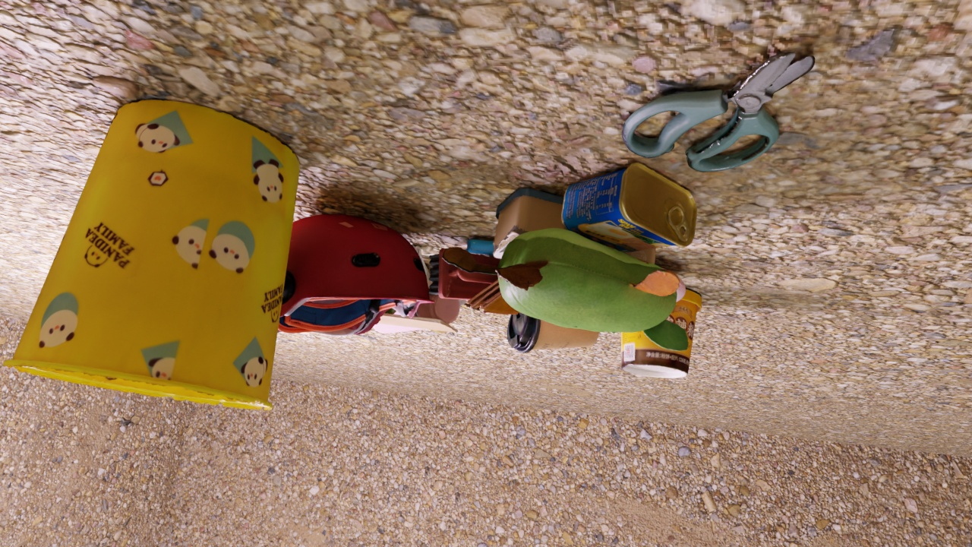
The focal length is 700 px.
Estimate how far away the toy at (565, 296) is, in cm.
66.6
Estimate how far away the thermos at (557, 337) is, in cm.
112.7
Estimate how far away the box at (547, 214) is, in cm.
75.6
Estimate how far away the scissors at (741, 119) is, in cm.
50.6
